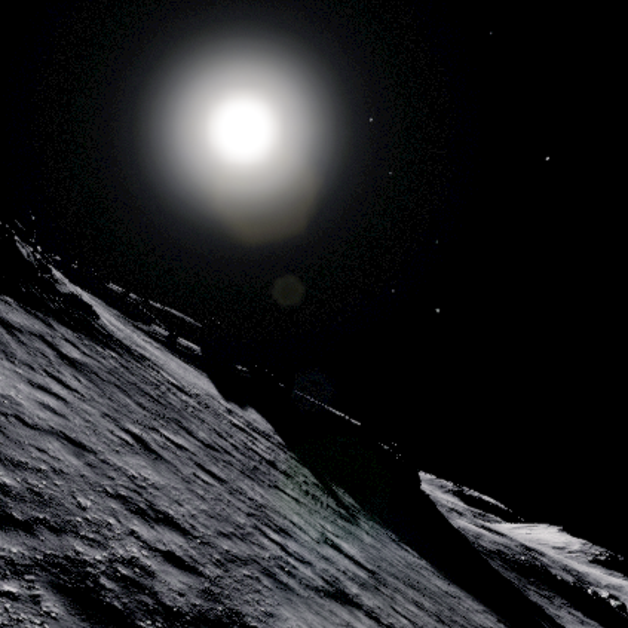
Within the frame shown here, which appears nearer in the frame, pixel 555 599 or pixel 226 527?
pixel 226 527

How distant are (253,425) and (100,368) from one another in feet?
38.6

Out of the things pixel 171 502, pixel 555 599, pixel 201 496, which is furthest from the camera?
pixel 555 599

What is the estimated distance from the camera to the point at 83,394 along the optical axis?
429 inches

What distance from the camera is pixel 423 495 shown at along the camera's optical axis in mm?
40895

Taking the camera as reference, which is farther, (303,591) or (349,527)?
(349,527)

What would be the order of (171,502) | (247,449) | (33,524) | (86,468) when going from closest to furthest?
(33,524) → (86,468) → (171,502) → (247,449)

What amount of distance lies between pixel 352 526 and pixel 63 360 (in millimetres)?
10987

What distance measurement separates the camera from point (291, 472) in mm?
18666

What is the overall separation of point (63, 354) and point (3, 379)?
4.48 m

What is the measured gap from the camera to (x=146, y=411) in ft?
42.6

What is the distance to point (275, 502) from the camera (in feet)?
41.7

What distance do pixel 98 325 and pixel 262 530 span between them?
581 inches

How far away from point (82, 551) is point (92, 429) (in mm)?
4229

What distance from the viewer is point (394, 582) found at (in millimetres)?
12824

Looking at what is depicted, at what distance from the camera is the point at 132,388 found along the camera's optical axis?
14.6 metres

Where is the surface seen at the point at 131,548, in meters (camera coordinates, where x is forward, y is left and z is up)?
(5.91, 2.36, -3.05)

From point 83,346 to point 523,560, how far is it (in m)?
54.9

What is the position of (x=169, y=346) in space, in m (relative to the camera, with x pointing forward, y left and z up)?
(37.23, 11.47, -2.77)

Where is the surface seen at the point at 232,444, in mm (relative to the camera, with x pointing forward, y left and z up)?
(16351, 2880, -4652)

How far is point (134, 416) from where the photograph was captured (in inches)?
466

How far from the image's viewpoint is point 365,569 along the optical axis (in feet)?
40.2

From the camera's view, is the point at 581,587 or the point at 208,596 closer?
the point at 208,596
